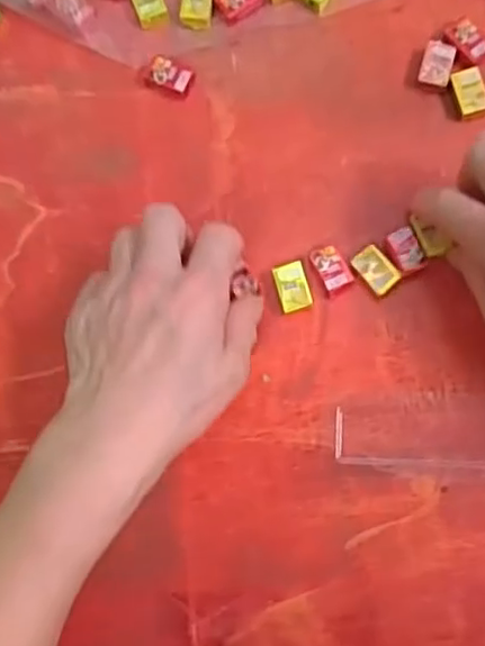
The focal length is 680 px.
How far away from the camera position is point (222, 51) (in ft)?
1.375

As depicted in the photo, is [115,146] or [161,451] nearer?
[161,451]

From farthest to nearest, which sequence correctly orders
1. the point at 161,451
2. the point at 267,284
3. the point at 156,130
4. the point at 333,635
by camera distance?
the point at 156,130 → the point at 267,284 → the point at 333,635 → the point at 161,451

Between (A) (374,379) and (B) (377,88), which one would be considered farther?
(B) (377,88)

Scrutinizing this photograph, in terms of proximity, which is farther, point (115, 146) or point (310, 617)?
point (115, 146)

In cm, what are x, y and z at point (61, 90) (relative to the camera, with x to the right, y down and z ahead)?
(-10.3, -13.2, 42.9)

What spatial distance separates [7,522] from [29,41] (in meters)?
0.288

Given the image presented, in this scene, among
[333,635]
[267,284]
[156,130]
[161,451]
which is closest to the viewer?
[161,451]

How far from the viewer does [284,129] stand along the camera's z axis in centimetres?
40.6

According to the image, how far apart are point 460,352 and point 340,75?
6.86 inches

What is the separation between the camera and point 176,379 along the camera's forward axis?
0.307 meters

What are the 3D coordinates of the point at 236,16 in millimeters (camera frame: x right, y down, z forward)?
(-1, -174, 419)

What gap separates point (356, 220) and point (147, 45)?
0.521ft

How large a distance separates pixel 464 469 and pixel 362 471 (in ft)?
0.178

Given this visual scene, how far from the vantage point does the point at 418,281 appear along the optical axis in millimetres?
369

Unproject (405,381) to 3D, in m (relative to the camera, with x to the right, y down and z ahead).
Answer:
(0.088, 0.032, 0.361)

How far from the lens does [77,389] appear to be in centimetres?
31.2

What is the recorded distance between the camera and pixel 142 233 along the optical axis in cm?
34.2

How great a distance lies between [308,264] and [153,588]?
0.191 meters

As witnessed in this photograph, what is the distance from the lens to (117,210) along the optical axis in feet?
1.332

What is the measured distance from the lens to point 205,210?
1.295 ft

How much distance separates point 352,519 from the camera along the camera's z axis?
13.66 inches

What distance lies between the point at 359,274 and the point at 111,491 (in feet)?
0.571
